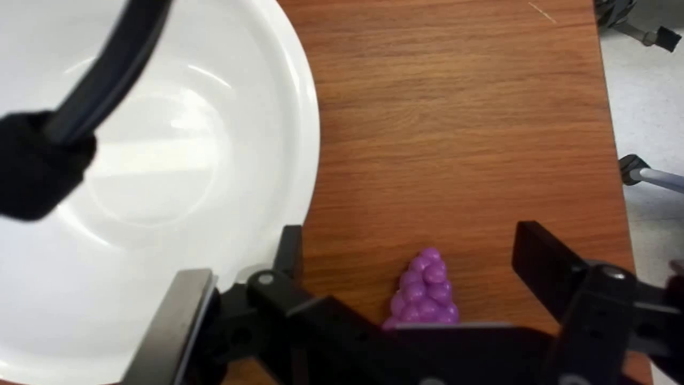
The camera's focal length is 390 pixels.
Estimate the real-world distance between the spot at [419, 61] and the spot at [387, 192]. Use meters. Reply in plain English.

My estimate is 0.083 m.

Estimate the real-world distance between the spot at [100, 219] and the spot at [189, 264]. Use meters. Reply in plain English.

My estimate is 0.065 m.

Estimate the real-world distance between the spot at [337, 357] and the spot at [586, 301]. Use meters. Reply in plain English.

My estimate is 0.062 m.

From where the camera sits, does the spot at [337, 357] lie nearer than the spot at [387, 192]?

yep

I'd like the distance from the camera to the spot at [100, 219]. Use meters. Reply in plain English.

0.239 m, roughly.

